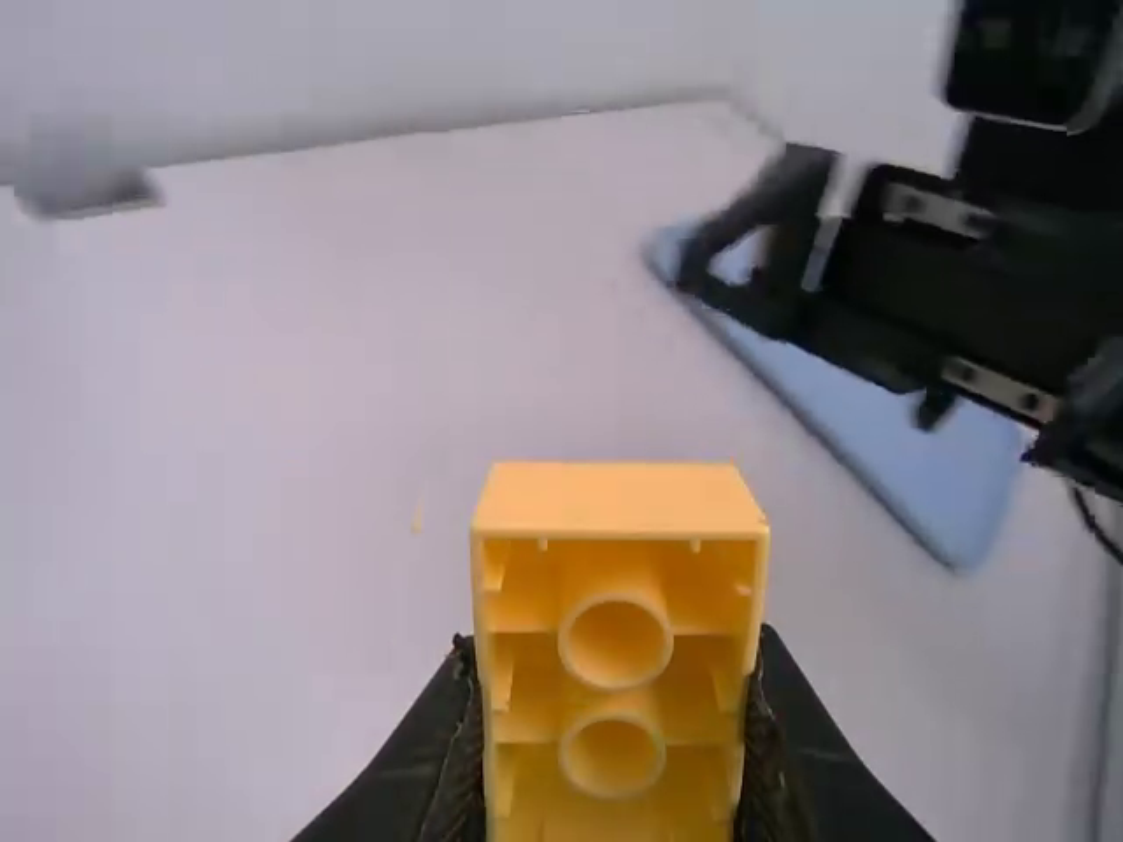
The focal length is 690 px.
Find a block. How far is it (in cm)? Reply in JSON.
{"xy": [615, 649], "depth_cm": 8.2}
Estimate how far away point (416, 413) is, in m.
0.388
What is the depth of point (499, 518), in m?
0.079
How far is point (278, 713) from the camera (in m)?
0.271
